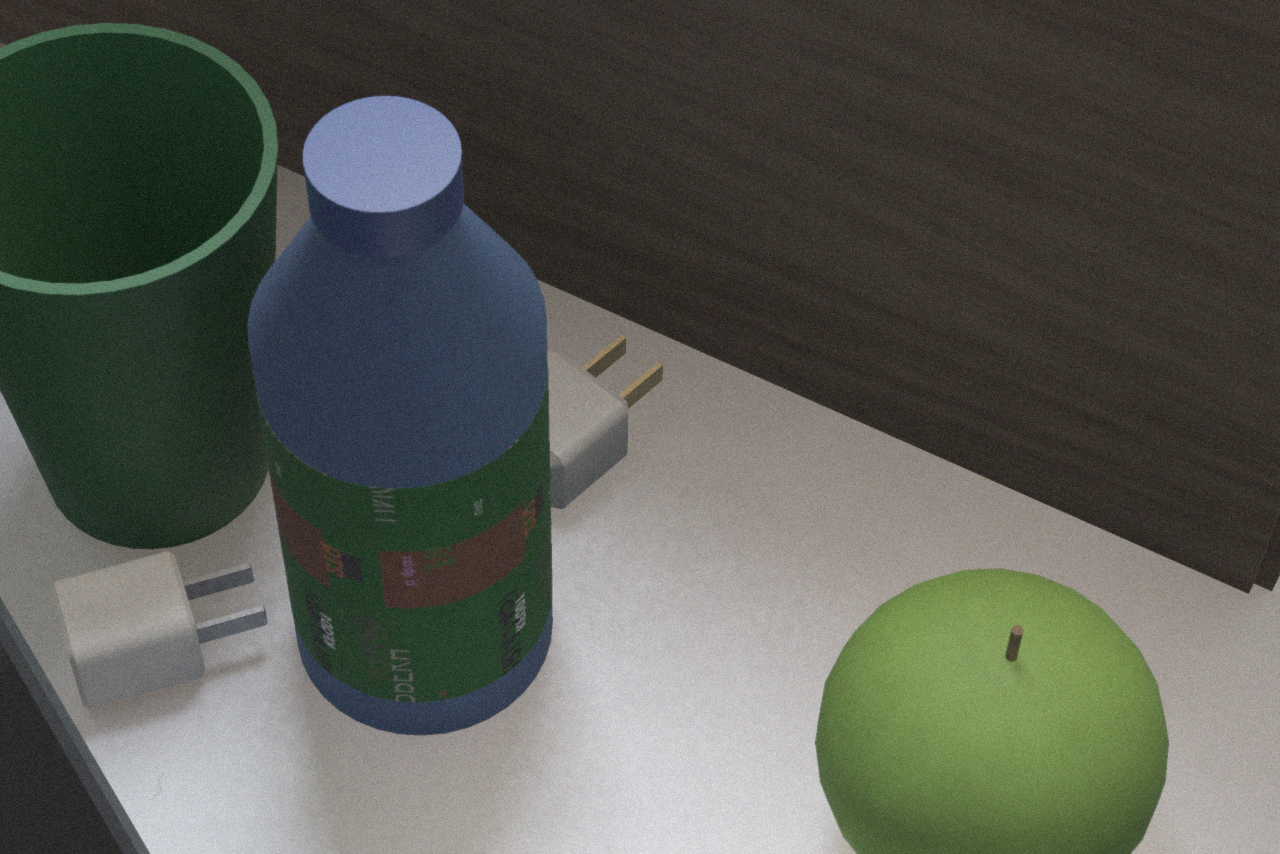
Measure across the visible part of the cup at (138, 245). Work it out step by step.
Physical size: about 12.8 cm
Edge pixels: (138, 548), (139, 25)
Size in the image = sqrt((139 - 138)^2 + (548 - 25)^2) = 523 px
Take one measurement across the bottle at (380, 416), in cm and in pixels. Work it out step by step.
Physical size: about 6.0 cm
Edge pixels: (260, 420), (548, 411)
Size in the image = sqrt((548 - 260)^2 + (420 - 411)^2) = 288 px
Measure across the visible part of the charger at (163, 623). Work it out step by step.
Physical size: about 3.0 cm
Edge pixels: (145, 557), (180, 682)
Size in the image = sqrt((180 - 145)^2 + (682 - 557)^2) = 130 px
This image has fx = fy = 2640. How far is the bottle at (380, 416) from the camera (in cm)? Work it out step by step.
Distance from the camera = focal length * physical size / size in the image = 2640 * 6.0 / 288 = 55.0 cm
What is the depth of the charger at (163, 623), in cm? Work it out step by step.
Distance from the camera = focal length * physical size / size in the image = 2640 * 3.0 / 130 = 60.9 cm
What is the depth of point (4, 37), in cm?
74.3
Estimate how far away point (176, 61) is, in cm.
59.6
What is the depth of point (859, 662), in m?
0.559
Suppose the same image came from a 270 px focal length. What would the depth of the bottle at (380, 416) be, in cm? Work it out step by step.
Distance from the camera = focal length * physical size / size in the image = 270 * 6.0 / 288 = 5.6 cm
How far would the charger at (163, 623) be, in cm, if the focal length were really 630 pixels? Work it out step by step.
Distance from the camera = focal length * physical size / size in the image = 630 * 3.0 / 130 = 14.5 cm
